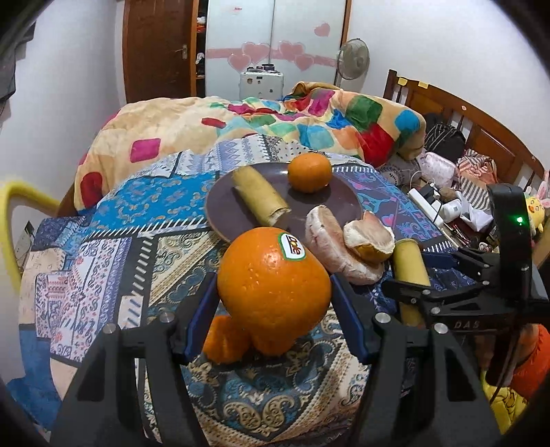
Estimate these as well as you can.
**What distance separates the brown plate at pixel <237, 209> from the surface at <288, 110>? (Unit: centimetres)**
91.0 centimeters

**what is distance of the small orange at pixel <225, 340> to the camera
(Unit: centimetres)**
Close to 12.3 centimeters.

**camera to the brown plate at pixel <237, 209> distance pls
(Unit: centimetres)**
Roughly 25.6 centimeters from the viewpoint.

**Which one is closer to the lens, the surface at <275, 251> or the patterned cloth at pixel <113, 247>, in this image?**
The closer one is the surface at <275, 251>.

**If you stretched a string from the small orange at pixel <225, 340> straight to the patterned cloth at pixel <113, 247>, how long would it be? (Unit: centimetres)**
Straight line: 19.3 centimeters.

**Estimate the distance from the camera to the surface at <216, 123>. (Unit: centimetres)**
60.2 centimeters, roughly.

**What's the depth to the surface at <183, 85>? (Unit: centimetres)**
Looks like 192.8 centimeters.

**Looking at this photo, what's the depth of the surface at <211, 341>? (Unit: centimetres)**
The surface at <211, 341> sits about 12.2 centimeters away.

